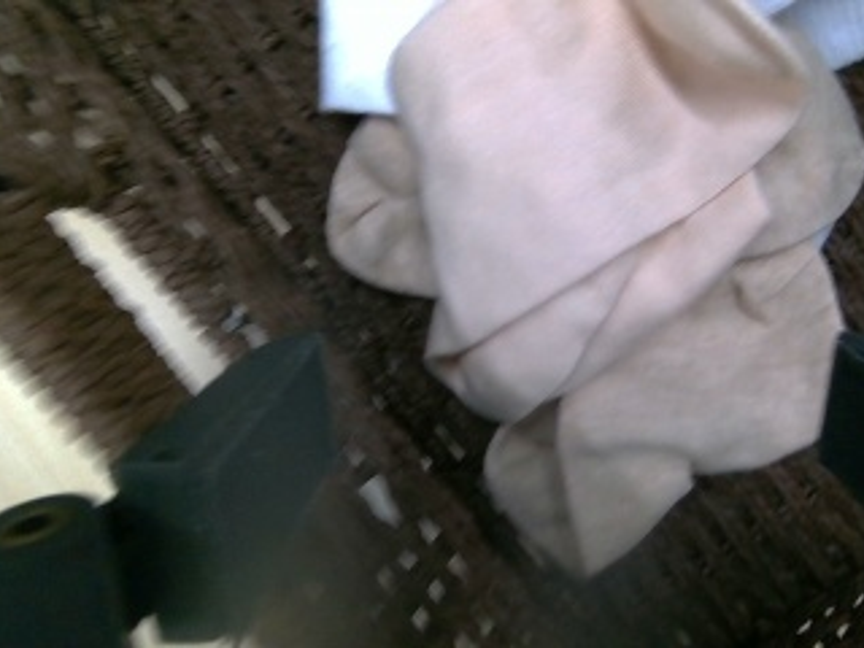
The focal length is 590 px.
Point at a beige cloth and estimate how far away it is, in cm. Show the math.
Pixel: (598, 214)
Endpoints: (427, 355), (837, 83)
Size in the image = √((837 − 427)² + (355 − 83)²) = 492 px
Actual size ≈ 13.9 cm
Distance = focal length × actual size / size in the image = 590 × 13.9 / 492 = 16.7 cm
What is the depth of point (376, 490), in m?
0.147
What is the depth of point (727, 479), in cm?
20.2
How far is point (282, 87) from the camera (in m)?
0.192
